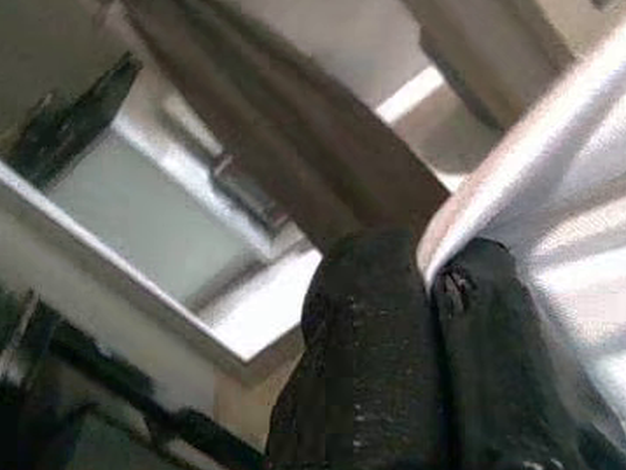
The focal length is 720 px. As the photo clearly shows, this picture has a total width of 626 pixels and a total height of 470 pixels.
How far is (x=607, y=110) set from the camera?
0.259ft

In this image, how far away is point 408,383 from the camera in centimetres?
6.3

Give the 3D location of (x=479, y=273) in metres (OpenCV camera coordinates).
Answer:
(0.018, 0.004, 0.075)

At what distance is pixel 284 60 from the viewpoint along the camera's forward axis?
44.50 inches

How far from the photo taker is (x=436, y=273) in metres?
0.079

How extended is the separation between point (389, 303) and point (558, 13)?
97.1 centimetres

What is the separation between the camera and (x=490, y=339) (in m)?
0.066

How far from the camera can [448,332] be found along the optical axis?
70 millimetres

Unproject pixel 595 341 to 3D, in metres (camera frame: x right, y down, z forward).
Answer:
(0.039, 0.015, 0.096)

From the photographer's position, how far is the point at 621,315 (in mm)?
94

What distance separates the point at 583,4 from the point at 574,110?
0.945 m

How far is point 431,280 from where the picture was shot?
0.078 metres

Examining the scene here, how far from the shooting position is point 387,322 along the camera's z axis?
0.229ft

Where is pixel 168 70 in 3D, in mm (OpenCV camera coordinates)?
(-247, -282, 1222)
